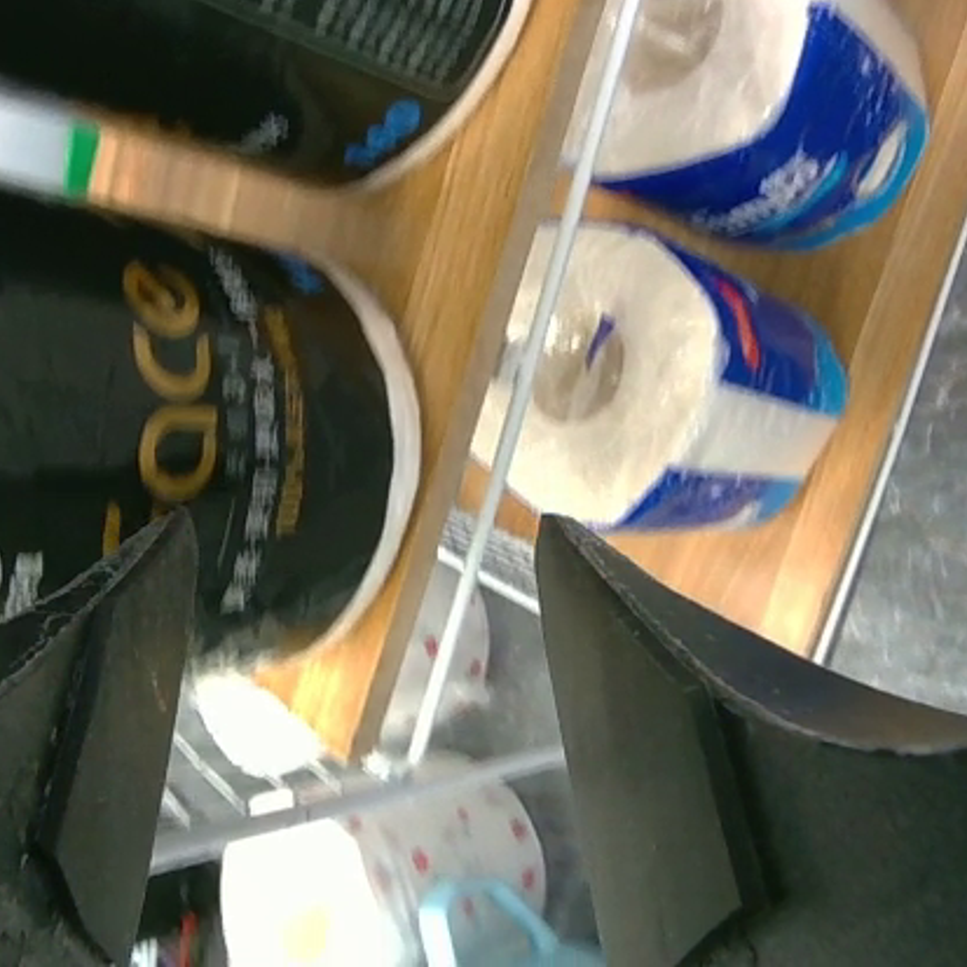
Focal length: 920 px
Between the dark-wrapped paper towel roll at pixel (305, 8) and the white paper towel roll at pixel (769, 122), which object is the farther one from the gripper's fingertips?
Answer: white paper towel roll
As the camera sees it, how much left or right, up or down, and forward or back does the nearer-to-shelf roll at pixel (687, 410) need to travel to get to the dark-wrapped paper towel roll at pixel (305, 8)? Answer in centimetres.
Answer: left by 10.8, up by 6.8 and back by 12.9
